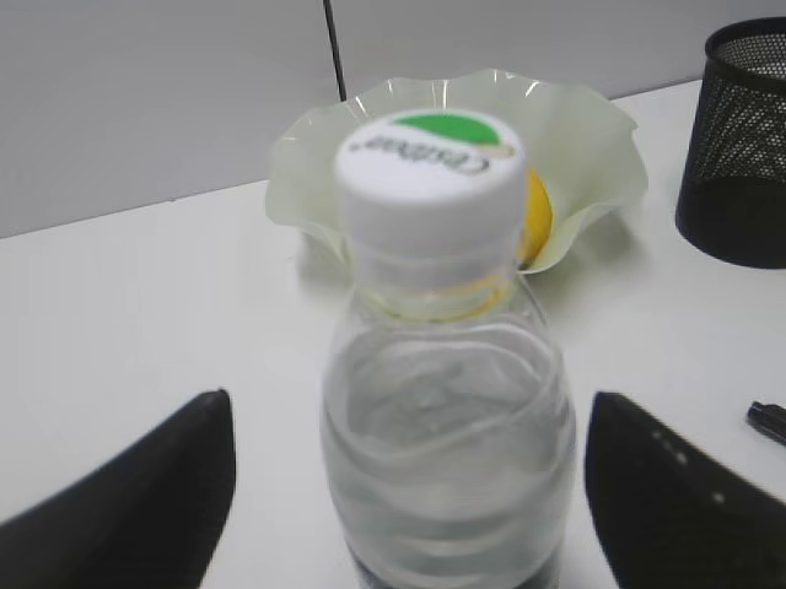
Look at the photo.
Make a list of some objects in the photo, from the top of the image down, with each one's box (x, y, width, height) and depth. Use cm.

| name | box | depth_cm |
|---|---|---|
| black mesh pen holder | [677, 17, 109, 251] | 30.5 |
| white wavy bowl | [265, 70, 382, 202] | 35.4 |
| clear plastic water bottle | [322, 110, 253, 479] | 11.2 |
| yellow fruit | [518, 169, 35, 96] | 30.3 |
| black pen | [748, 402, 38, 43] | 24.0 |

